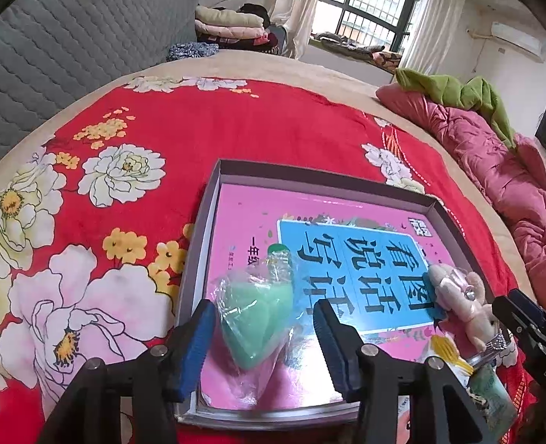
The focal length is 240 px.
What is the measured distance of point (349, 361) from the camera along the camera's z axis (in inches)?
2.62

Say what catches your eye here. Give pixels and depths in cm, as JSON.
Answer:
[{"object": "shallow grey box", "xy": [208, 221], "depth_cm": 18.6}, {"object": "pink book", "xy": [253, 213], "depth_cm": 22.2}, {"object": "red flowered blanket", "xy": [89, 213], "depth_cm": 16.8}]

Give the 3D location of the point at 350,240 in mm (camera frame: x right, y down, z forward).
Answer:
(75, 17, 221)

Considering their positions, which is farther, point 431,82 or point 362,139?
point 431,82

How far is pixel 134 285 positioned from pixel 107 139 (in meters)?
0.232

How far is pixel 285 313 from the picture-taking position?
0.119m

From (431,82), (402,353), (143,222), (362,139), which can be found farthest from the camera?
(431,82)

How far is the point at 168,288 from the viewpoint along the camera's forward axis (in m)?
0.146

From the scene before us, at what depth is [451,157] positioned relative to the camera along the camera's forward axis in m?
0.675

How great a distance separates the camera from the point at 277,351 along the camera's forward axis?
0.395ft

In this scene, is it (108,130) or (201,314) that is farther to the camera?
(108,130)

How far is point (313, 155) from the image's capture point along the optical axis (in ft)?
1.081

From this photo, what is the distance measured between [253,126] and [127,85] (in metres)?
0.356

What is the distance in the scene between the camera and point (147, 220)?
0.180 metres

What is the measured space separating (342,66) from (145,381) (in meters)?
3.010

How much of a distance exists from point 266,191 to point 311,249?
0.083 meters

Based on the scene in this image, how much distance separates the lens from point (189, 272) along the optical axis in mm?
133

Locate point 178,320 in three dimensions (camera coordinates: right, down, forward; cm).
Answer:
(-4.9, 5.0, 10.7)
